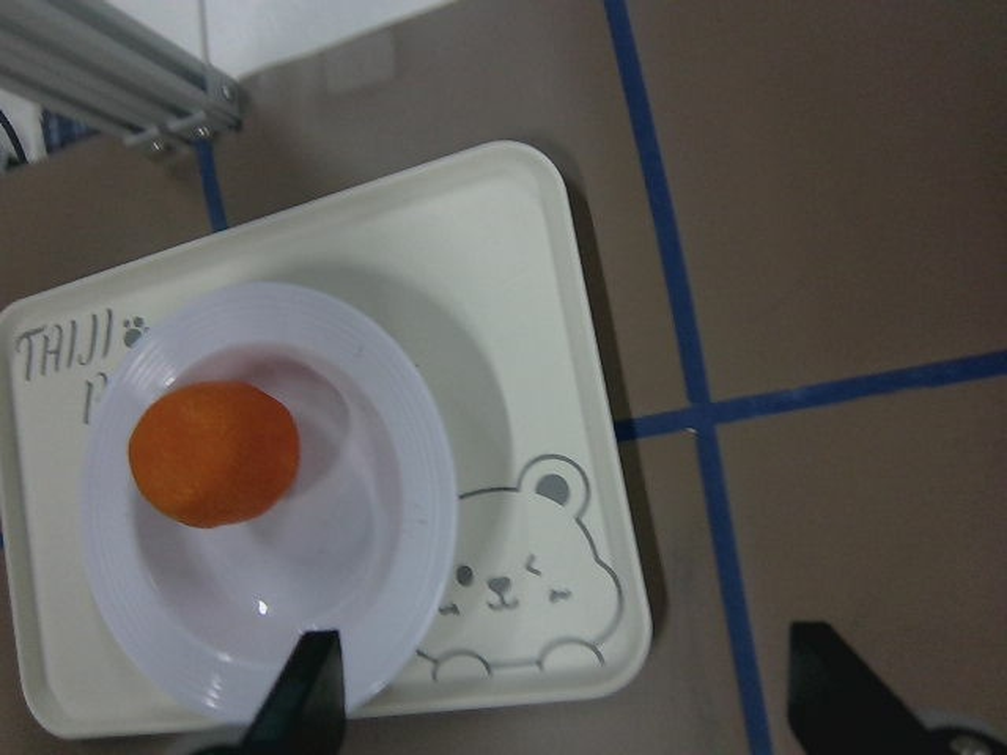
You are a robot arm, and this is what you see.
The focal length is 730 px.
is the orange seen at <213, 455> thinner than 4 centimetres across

No.

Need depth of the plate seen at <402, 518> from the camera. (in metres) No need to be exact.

About 0.36 metres.

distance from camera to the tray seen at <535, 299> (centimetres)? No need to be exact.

About 35 centimetres.

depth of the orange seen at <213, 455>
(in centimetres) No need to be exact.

About 33 centimetres.

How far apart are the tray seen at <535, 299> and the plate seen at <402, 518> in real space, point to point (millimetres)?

About 126 millimetres.

